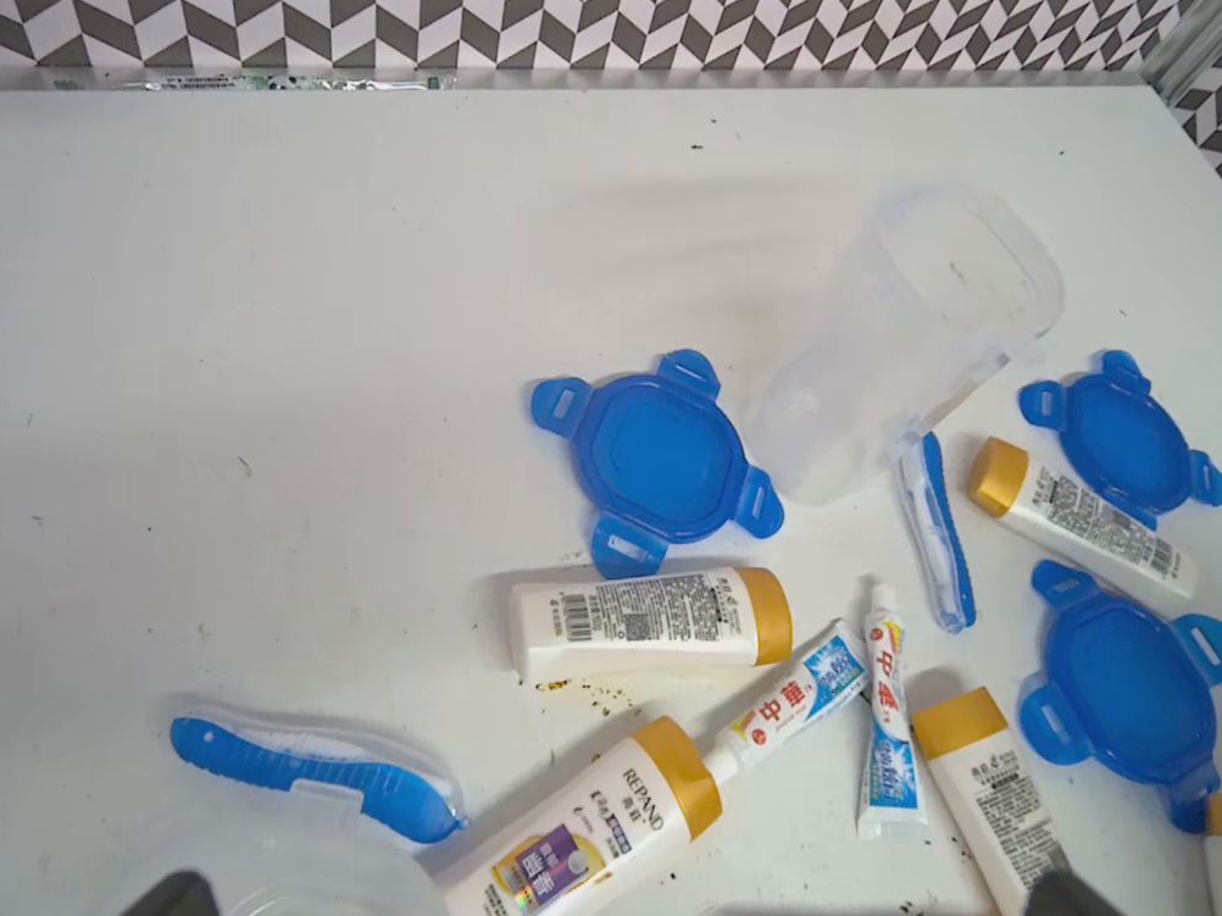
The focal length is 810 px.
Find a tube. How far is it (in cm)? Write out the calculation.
Position in the image: (693, 619)
Opposite edges: (509, 634), (789, 612)
Size in pixels = √((789 - 509)² + (634 - 612)²) = 281 px
True size ≈ 12.1 cm
Distance from the camera = focal length · true size / size in pixels = 810 · 12.1 / 281 = 34.9 cm
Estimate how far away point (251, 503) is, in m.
0.345
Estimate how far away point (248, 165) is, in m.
0.420
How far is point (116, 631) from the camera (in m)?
0.310
